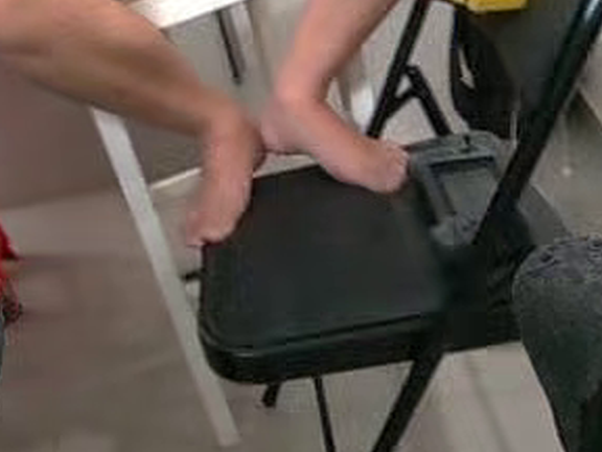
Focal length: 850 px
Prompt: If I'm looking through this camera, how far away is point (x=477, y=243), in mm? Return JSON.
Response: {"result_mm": 711}

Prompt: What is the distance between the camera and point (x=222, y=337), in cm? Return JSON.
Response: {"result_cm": 81.9}

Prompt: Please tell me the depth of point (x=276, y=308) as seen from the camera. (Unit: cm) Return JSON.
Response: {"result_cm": 83.5}

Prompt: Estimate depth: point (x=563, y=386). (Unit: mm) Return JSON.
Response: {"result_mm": 101}

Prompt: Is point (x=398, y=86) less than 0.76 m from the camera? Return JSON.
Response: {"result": false}

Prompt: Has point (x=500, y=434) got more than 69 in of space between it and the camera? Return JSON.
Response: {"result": false}

